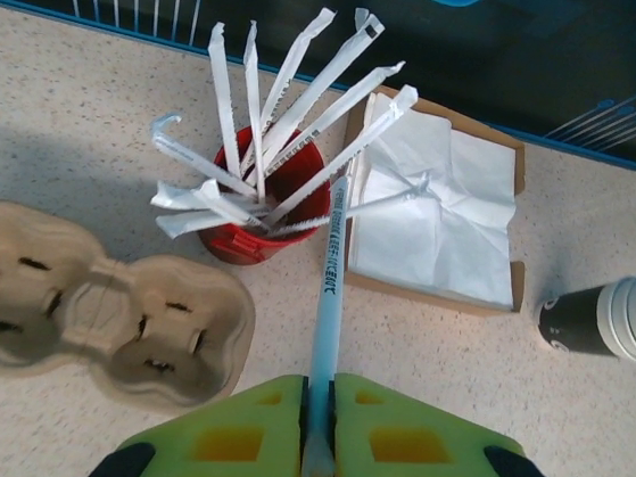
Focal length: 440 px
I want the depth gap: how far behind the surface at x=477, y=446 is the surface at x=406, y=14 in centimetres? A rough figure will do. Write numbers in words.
Thirty-six centimetres.

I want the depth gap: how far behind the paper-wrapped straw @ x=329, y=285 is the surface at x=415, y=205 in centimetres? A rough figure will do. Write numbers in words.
Thirty-three centimetres.

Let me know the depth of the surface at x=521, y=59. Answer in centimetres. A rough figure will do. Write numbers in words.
Forty-eight centimetres.

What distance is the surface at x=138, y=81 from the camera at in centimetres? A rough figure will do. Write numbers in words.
Forty-three centimetres.

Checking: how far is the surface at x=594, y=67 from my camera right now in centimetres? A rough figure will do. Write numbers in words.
Forty-nine centimetres.

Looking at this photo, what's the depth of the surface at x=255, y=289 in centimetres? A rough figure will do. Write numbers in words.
Forty-three centimetres.

